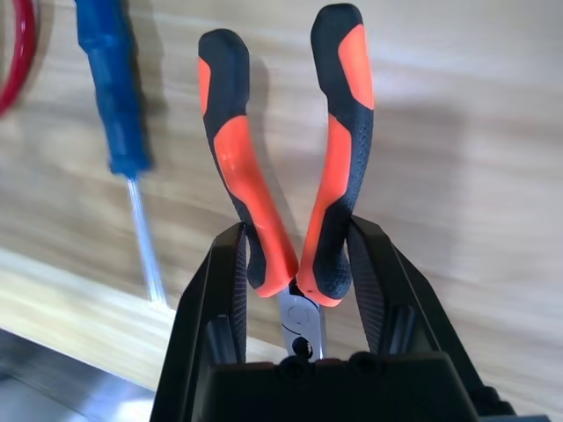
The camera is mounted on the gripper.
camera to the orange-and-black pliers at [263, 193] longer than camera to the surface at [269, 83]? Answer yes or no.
no
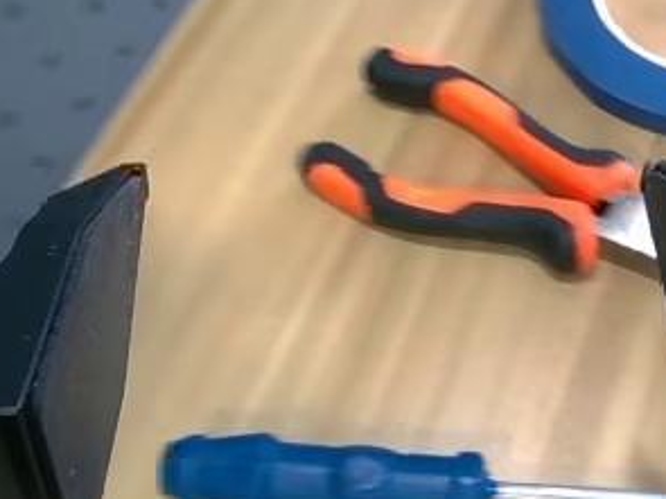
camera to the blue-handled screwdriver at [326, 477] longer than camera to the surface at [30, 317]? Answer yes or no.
yes
